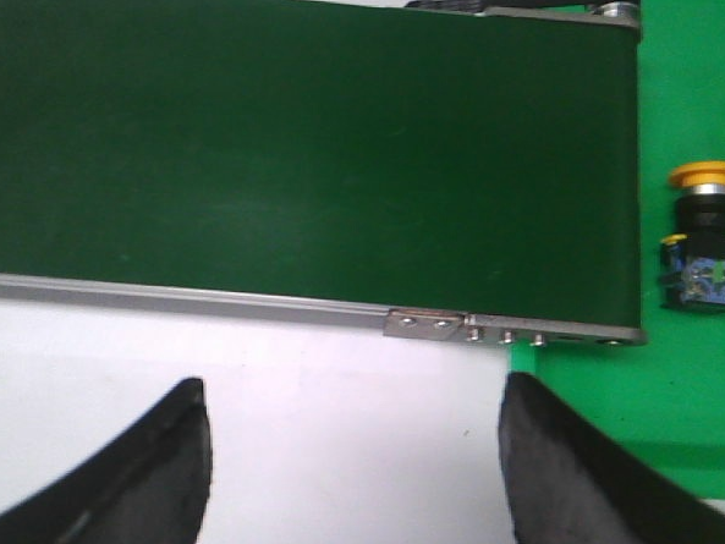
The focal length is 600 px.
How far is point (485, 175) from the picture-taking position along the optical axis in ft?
0.93

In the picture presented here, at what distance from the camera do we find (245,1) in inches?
11.74

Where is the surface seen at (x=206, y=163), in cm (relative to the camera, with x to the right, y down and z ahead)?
(-7.3, -5.1, 27.8)

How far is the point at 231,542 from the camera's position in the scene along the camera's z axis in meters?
0.30

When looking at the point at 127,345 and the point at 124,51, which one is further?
the point at 127,345

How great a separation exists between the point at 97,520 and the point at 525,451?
0.07 meters

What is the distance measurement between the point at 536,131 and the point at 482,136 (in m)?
0.03

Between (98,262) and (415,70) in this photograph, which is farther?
(415,70)

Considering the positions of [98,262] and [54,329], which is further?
[54,329]

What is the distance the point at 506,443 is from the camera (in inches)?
4.40

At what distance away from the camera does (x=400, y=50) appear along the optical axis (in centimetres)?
29.4

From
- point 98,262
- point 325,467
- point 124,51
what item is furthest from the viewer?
point 325,467

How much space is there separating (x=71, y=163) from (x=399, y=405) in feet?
0.65

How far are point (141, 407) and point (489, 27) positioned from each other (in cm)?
26.3

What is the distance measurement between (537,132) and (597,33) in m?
0.07

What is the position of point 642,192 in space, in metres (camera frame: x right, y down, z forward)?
(0.165, -0.047, 0.355)

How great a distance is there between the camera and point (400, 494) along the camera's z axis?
30.7 cm

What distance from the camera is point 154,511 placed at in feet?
0.28

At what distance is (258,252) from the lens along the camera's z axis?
10.63 inches

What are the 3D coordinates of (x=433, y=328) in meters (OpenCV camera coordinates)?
(0.034, 0.027, 0.288)

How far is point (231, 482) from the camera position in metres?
0.31

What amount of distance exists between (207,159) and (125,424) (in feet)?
0.47

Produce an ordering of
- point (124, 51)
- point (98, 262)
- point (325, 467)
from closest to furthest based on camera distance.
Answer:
1. point (98, 262)
2. point (124, 51)
3. point (325, 467)
